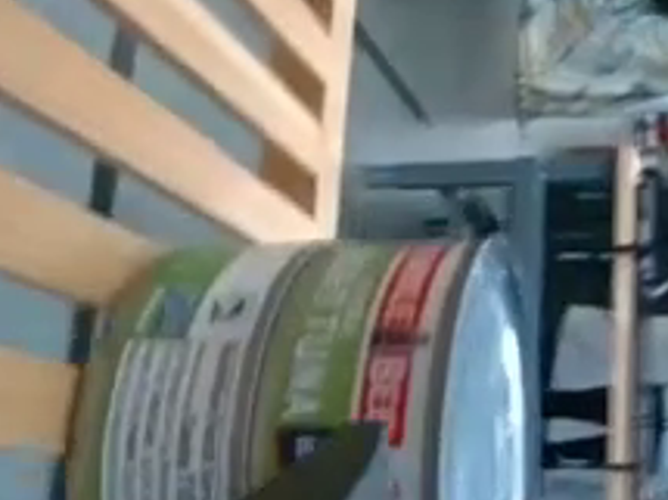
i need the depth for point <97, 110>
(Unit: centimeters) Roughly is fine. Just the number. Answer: 19
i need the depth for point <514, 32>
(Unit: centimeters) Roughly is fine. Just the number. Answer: 458
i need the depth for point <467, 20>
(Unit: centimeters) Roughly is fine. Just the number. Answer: 419
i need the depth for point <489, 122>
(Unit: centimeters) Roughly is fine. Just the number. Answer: 434
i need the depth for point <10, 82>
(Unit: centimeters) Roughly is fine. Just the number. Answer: 17
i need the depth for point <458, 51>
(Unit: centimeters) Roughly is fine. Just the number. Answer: 407
